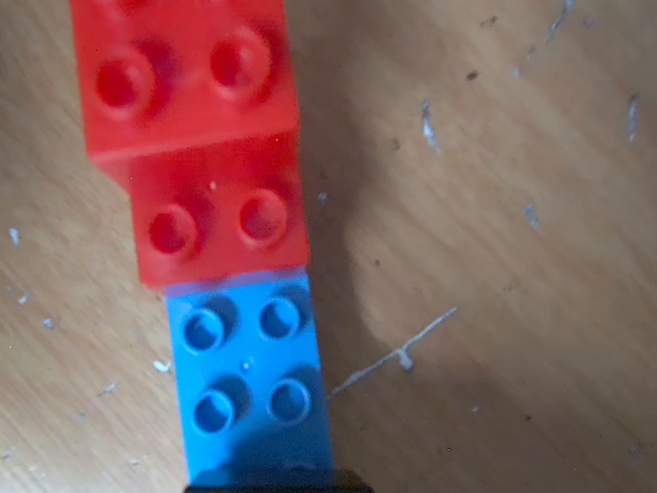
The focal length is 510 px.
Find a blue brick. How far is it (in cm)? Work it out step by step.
Location: (245, 340)
Edge pixels: (177, 387), (320, 369)
Apparent size = sqrt((320 - 177)**2 + (387 - 369)**2) = 144 px
Physical size ~ 2.8 cm
Depth = focal length * physical size / apparent size = 510 * 2.8 / 144 = 9.9 cm
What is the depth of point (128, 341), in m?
0.133
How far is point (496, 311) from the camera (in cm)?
12.8
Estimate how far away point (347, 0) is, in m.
0.134
